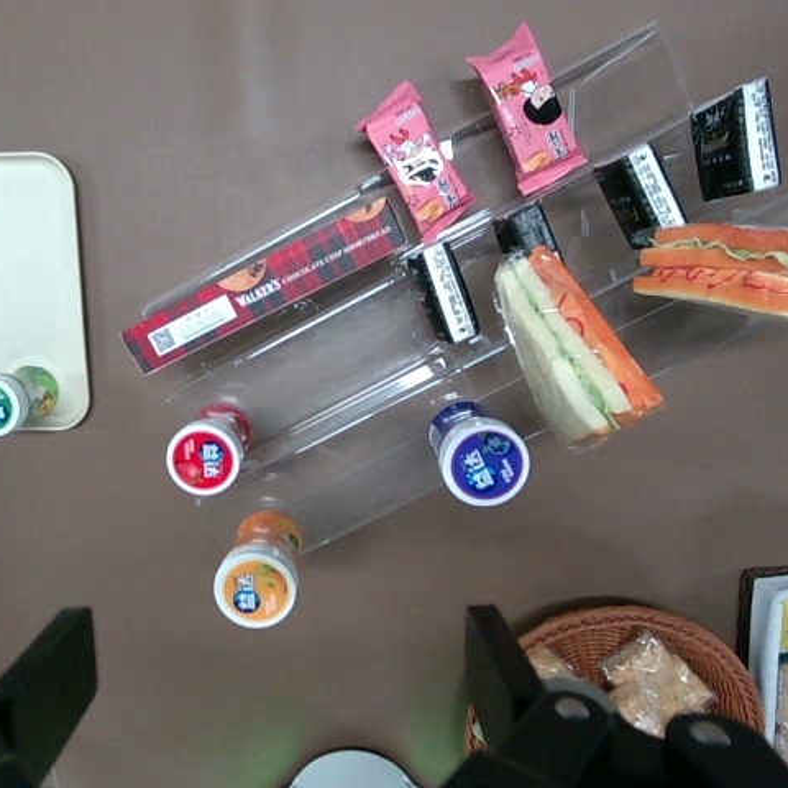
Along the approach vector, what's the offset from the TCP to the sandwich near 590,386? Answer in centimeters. 23.4 centimeters in the pointing direction.
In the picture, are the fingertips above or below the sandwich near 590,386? In the picture, the fingertips are below the sandwich near 590,386.
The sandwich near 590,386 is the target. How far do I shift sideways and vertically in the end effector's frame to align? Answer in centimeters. The gripper should go 16.9 centimeters to the right and 2.9 centimeters up.
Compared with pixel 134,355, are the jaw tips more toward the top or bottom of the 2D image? The jaw tips are closer to the bottom edge than pixel 134,355.
